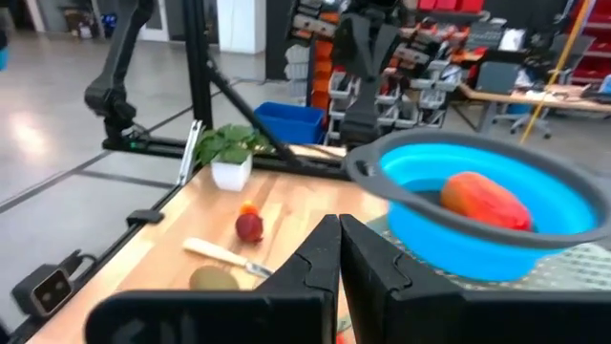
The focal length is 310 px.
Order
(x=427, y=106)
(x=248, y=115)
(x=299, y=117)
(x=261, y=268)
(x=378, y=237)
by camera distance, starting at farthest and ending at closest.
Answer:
(x=299, y=117), (x=427, y=106), (x=248, y=115), (x=261, y=268), (x=378, y=237)

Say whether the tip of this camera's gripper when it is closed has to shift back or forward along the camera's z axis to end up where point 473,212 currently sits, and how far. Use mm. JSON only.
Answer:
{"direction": "forward", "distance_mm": 168}

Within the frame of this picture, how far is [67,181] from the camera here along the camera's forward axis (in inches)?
84.58

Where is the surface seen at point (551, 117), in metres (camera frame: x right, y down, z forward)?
(3.317, -0.759, 4.155)

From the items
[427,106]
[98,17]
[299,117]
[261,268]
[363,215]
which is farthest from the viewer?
[98,17]

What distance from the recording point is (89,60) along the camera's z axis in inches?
210.00

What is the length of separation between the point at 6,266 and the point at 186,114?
2180 millimetres

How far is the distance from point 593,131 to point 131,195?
16.617 feet

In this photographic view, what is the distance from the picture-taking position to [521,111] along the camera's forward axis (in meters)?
3.744

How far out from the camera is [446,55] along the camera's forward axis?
6.565ft

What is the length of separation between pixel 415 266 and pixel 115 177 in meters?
2.589

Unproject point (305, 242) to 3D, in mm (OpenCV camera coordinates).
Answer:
(0, 18, 82)

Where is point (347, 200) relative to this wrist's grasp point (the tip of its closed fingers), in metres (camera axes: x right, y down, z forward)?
(0.074, 0.038, 0.542)

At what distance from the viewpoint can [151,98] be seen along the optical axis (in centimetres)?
366.3

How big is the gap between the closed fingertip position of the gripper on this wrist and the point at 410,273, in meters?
0.047

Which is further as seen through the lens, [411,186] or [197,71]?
[197,71]

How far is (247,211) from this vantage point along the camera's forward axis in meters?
0.556

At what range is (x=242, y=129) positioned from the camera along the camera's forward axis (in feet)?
2.056

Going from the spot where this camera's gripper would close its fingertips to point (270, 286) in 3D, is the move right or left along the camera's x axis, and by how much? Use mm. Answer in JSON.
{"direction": "left", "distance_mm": 17}

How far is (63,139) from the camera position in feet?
8.936

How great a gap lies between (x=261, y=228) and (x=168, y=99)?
11.989ft

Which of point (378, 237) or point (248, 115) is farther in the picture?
point (248, 115)

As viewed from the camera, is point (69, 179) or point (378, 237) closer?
point (378, 237)

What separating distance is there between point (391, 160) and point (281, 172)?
1.389ft

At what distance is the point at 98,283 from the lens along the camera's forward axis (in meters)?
0.425

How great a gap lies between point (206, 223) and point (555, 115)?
5198 millimetres

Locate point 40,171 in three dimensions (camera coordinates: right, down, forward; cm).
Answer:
(-194.0, -1.1, 223.1)
